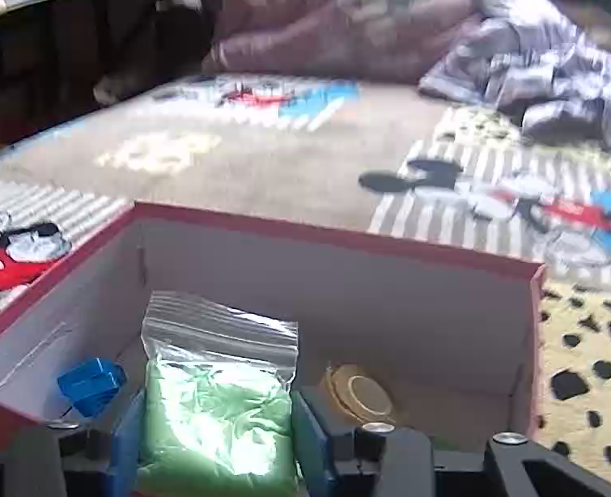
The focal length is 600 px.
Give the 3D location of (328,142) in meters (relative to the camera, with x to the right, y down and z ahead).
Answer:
(0.034, -0.148, 0.833)

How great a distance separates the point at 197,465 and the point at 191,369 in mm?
25

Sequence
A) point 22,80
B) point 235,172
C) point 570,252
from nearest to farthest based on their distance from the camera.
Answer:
point 570,252, point 235,172, point 22,80

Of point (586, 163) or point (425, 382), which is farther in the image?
point (586, 163)

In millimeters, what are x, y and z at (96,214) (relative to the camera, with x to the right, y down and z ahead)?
(-232, -39, 644)

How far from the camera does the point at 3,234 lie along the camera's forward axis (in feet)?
1.971

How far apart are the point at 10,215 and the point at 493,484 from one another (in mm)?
679

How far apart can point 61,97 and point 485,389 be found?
6.645ft

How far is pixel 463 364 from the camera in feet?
1.264

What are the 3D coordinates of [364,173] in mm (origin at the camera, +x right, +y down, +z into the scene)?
(73, -92, 737)

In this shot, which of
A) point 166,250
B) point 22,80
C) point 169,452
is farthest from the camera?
point 22,80

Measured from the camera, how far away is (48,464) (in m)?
0.077

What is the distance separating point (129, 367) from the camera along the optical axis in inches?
16.45

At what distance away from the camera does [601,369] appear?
1.355ft

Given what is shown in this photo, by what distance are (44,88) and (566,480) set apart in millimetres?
2278

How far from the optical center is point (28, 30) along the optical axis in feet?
6.471

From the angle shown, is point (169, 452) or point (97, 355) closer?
point (169, 452)

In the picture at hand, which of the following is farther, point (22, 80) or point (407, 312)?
point (22, 80)

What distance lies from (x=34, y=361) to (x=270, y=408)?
25.5 cm

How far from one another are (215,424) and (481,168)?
682 mm

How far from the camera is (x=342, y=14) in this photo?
1128mm

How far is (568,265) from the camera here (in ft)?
1.774

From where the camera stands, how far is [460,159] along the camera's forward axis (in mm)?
778
